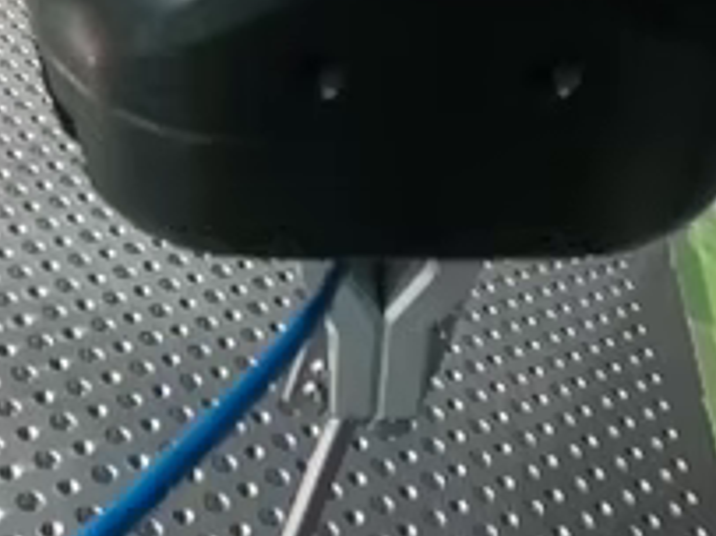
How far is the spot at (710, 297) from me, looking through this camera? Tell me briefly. Maybe 598 millimetres.
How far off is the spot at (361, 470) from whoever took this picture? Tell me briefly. Roughly 400 millimetres.
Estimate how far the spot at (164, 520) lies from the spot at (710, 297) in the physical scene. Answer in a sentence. It's about 362 millimetres.
